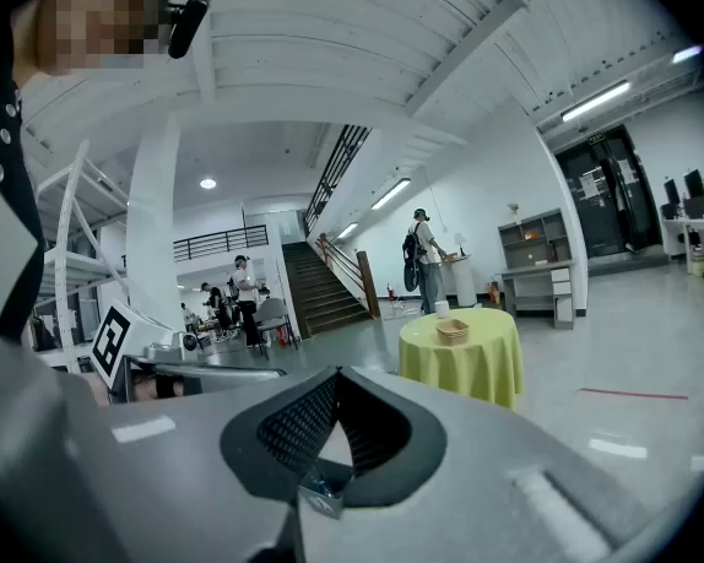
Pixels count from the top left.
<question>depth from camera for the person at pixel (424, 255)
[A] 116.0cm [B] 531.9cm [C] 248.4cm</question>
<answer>C</answer>
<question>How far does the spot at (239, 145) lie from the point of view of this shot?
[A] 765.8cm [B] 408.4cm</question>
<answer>B</answer>
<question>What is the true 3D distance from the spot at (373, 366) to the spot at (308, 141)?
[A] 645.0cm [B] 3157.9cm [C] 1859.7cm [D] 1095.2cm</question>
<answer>A</answer>
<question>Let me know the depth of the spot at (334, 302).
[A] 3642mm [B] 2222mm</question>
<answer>A</answer>
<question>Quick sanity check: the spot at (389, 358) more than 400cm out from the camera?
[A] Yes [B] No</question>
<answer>B</answer>
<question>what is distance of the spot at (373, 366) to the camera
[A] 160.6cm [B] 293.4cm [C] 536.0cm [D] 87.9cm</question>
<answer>A</answer>
